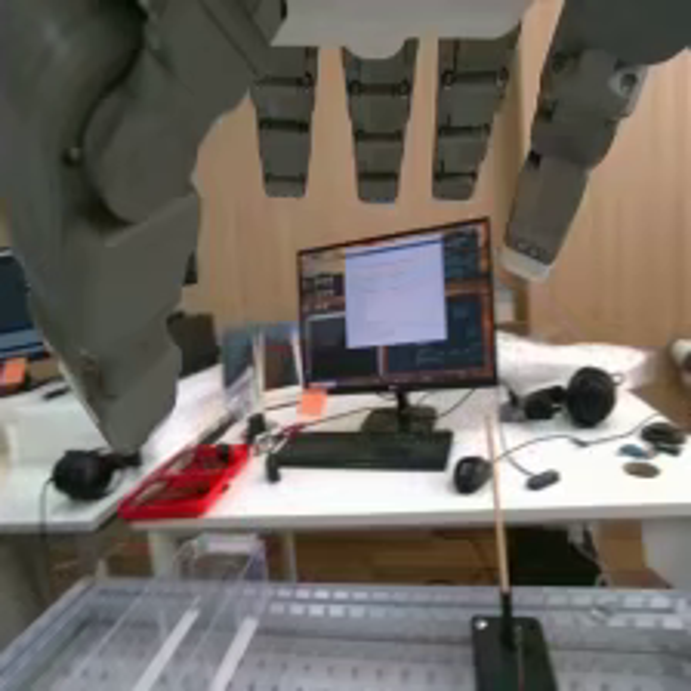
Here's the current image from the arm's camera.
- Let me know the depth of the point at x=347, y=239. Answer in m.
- 2.814 meters.
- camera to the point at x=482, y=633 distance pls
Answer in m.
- 0.415 meters.
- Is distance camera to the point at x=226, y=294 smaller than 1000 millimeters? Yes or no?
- No.
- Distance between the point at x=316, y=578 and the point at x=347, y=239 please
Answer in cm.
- 160.1 centimeters.
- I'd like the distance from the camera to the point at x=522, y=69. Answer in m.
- 2.390 meters.
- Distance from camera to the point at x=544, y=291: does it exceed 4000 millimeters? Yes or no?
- No.
